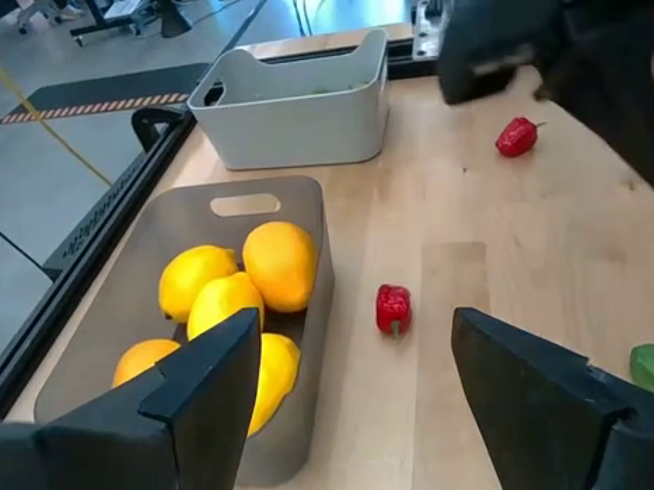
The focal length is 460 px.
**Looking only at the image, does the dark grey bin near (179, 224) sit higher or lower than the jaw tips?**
higher

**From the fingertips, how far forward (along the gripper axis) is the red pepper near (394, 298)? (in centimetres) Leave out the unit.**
18.0

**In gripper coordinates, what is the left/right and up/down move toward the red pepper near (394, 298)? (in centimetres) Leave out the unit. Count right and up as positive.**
[3.9, -7.5]

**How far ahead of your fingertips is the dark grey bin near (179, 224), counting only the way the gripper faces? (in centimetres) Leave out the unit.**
25.3

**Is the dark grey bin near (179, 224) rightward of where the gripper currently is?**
no

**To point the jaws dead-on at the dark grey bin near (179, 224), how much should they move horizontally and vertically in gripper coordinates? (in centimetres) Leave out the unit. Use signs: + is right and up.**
[-12.2, -4.4]

